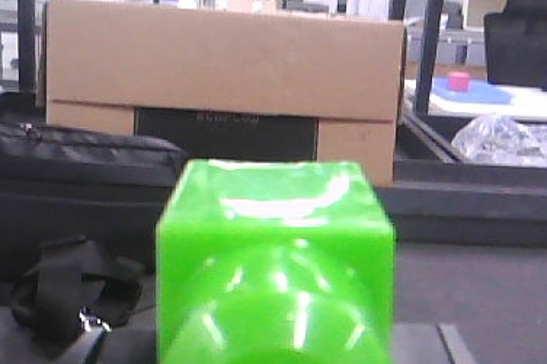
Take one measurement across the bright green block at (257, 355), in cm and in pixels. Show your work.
Real span ~ 2.7 cm
Opposite edges: (157, 355), (389, 355)
Apparent span = 389 - 157 = 232 px
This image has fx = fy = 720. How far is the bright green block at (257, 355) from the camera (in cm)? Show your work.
Depth = focal length * real span / apparent span = 720 * 2.7 / 232 = 8.4 cm
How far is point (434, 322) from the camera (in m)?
0.77
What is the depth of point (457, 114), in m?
2.10
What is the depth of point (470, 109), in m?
2.14
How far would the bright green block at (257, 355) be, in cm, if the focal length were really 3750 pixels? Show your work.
Depth = focal length * real span / apparent span = 3750 * 2.7 / 232 = 43.6 cm
